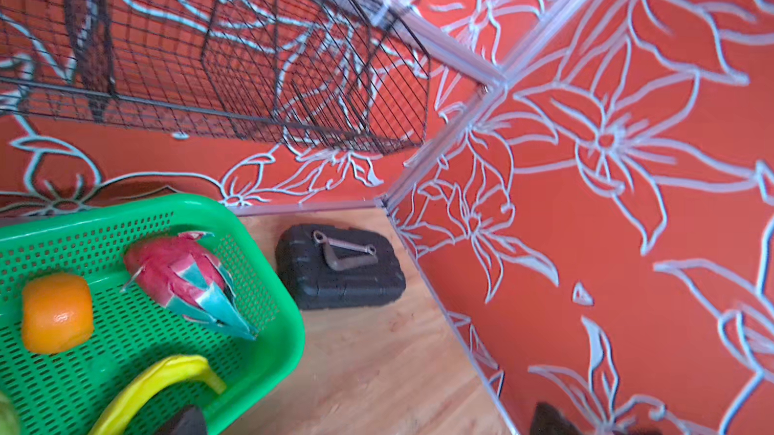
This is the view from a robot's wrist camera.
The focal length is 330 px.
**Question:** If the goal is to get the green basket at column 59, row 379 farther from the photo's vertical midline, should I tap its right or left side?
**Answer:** right

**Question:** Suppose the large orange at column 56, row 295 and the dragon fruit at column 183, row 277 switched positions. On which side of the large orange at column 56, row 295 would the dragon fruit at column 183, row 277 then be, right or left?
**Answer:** left

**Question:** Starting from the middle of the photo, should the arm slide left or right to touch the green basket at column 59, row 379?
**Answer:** left

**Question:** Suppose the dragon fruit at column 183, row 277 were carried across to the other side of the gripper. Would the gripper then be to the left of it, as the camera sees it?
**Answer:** yes

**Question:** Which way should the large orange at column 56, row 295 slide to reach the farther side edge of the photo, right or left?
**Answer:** right

